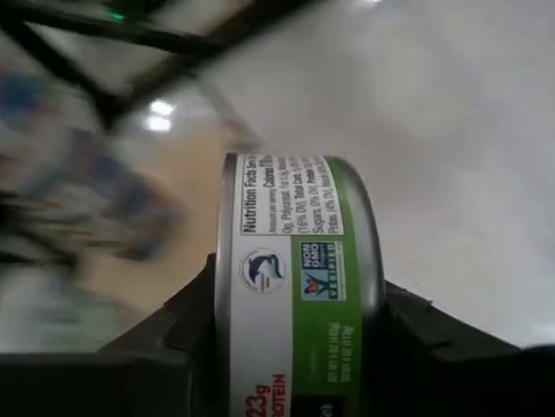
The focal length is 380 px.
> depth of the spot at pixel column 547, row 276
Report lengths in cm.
25.4 centimetres
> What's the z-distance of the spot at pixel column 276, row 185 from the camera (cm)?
8.9 centimetres
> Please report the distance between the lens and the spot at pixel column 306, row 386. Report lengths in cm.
7.2 centimetres
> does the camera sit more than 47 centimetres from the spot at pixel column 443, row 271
no
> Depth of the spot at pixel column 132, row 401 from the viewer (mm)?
39 millimetres
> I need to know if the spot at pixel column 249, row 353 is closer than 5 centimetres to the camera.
no
